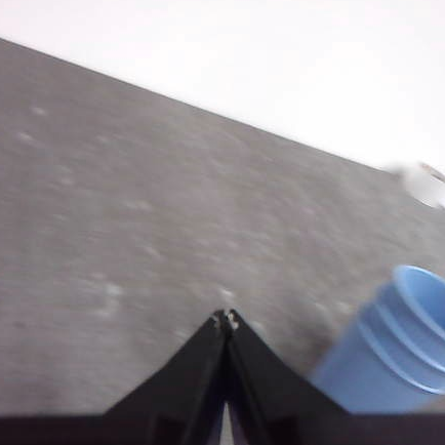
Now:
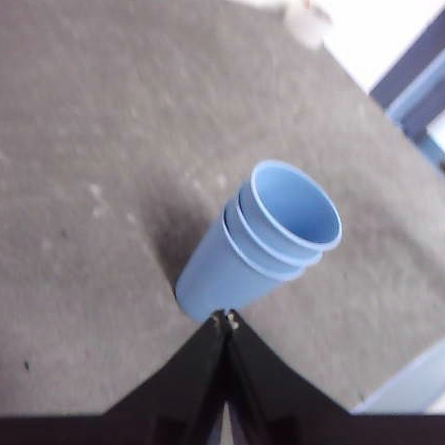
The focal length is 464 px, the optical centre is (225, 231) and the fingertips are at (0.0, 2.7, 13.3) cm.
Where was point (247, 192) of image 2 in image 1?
[392, 292]
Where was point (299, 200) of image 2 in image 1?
out of view
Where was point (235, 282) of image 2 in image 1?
[374, 391]
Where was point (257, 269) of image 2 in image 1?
[404, 374]
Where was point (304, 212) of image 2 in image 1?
out of view
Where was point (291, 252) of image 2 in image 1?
out of view
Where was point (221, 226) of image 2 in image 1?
[360, 330]
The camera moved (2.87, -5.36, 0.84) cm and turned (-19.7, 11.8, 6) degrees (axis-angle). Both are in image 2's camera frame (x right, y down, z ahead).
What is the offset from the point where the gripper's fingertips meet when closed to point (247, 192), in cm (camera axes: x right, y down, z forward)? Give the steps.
Match in image 1: (392, 292)
Lens distortion: small
With the camera's turn undone = (392, 292) rotated by (19.7, -11.8, -6) degrees = (289, 119)
Shift in y = 119 − 192 = -73 px
Pixels from centre = 119 − 231 = -112 px
Depth = (focal length × move down − pixels from centre × move ahead) / shift = (464 × (-5.36) − (-112) × 0.84) / (-73) = (-2487.04 − (-94.08)) / (-73) = -2392.96 / (-73) = 32.8 cm
Right of the camera = (x − centre x) × depth / focal length = (247 − 225) × 32.8 / 464 = 1.6 cm
Down from the camera = (y − centre y) × depth / focal length = (192 − 231) × 32.8 / 464 = -2.8 cm
Offset = (right, down, depth) − fingertips = (1.6, -2.8, 32.8) − (0.0, 2.7, 13.3) = (1.6, -5.5, 19.5) cm
Between the fingers? no
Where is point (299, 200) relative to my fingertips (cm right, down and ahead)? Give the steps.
Match in image 1: out of view, so can't triangulate
Depth ≈ 38.6 cm
Right of the camera = (x − centre x) × depth / focal length = (299 − 225) × 38.6 / 464 = 6.2 cm
Down from the camera = (y − centre y) × depth / focal length = (200 − 231) × 38.6 / 464 = -2.6 cm
Offset = (right, down, depth) − fingertips = (6.2, -2.6, 38.6) − (0.0, 2.7, 13.3) = (6.2, -5.3, 25.3) cm
Between the fingers? no
